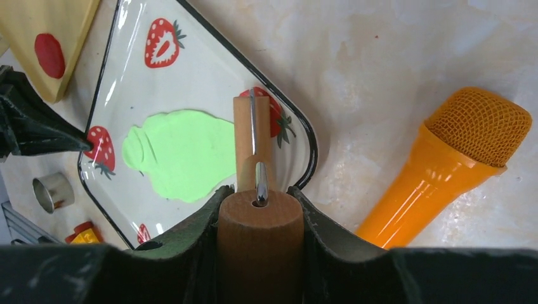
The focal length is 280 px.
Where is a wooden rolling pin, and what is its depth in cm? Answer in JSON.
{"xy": [260, 234], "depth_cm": 8.5}
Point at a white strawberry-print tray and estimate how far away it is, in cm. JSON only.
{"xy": [174, 69], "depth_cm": 28.9}
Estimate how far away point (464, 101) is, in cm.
14.8
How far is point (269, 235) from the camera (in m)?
0.082
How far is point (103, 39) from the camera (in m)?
0.338
